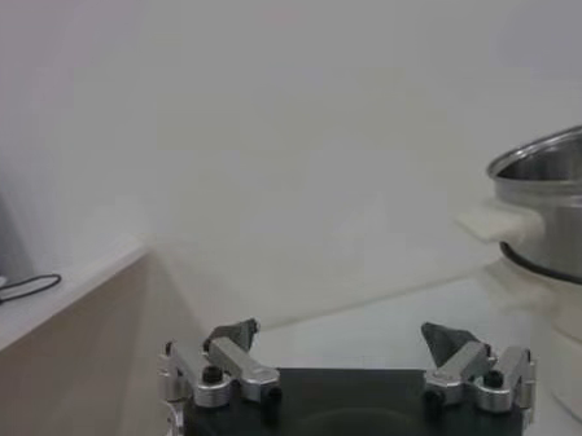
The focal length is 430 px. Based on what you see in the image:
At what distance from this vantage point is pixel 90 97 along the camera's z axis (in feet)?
2.349

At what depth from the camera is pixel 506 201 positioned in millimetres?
338

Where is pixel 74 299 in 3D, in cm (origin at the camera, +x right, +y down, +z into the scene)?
(-27.4, 10.4, 56.1)

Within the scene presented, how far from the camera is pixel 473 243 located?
670 mm

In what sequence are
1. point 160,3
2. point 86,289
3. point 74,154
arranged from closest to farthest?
point 86,289 → point 160,3 → point 74,154

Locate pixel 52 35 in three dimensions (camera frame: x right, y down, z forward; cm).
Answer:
(-37.5, -28.8, 70.3)

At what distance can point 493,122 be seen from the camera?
62.8 centimetres

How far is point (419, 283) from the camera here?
2.288ft

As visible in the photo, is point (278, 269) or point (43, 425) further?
point (43, 425)

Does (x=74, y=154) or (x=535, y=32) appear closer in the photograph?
(x=535, y=32)

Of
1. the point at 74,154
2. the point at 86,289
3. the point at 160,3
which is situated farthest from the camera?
the point at 74,154

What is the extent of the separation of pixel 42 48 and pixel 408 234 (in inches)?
25.95

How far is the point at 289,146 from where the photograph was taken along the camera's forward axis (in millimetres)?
684

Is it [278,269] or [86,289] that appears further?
[278,269]

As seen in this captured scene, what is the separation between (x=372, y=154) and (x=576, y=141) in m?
0.294

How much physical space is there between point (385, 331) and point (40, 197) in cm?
62.1

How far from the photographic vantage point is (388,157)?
66.4cm

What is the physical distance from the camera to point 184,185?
2.374ft

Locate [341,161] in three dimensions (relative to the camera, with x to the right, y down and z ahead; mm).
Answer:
(82, -90, 676)

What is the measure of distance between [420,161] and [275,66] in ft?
0.880

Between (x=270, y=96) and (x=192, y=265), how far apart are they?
1.034 ft

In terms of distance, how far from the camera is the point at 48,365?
2.748 ft

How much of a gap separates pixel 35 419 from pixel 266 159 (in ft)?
2.289
